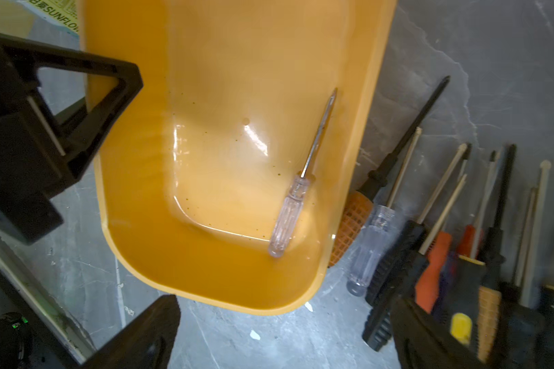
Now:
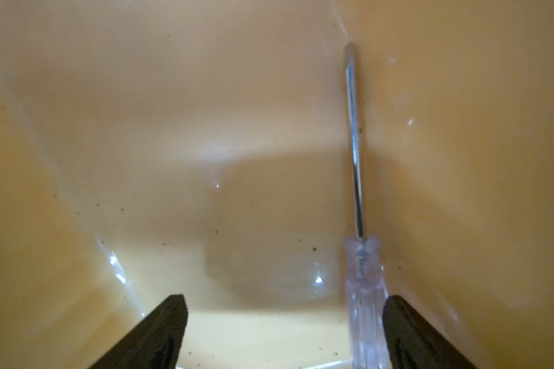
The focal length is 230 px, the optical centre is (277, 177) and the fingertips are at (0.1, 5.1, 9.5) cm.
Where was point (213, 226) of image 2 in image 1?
[236, 137]
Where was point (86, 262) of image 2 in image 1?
[162, 119]
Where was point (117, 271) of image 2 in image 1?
[174, 133]
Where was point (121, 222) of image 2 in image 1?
[190, 109]
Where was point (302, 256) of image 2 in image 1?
[271, 174]
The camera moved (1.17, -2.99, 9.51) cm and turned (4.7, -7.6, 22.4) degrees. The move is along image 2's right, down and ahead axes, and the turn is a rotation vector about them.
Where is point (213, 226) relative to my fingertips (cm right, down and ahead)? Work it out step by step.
Same point in image 1: (236, 137)
Lens distortion: small, but non-square pixels can throw off triangulation
Depth by eye ≈ 11.4 cm
Right of the camera = (x - centre x) × depth / focal length = (213 - 277) × 11.4 / 230 = -3.2 cm
Down from the camera = (y - centre y) × depth / focal length = (226 - 177) × 11.4 / 230 = 2.4 cm
Offset = (right, down, depth) - fingertips = (-3.2, 2.4, 11.4) - (0.1, 5.1, 9.5) = (-3.3, -2.7, 1.9) cm
Between the fingers? no
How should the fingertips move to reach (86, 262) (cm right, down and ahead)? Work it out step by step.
Same point in image 1: (162, 119)
Lens distortion: small
With the camera's turn undone = (162, 119) rotated by (-4.7, 7.6, -22.4) degrees = (189, 180)
Disparity in x = 189 - 86 = 103 px
Pixels from centre = 189 - 277 = -88 px
Depth = (focal length × move right - pixels from centre × move ahead) / disparity = (230 × 1.17 - (-88) × 9.51) / 103 = (269.1 - (-836.88)) / 103 = 1105.98 / 103 = 10.7 cm
Right of the camera ≈ -9.0 cm
Down from the camera ≈ 3.7 cm
Offset = (right, down, depth) - fingertips = (-9.0, 3.7, 10.7) - (0.1, 5.1, 9.5) = (-9.1, -1.4, 1.2) cm
Between the fingers? no
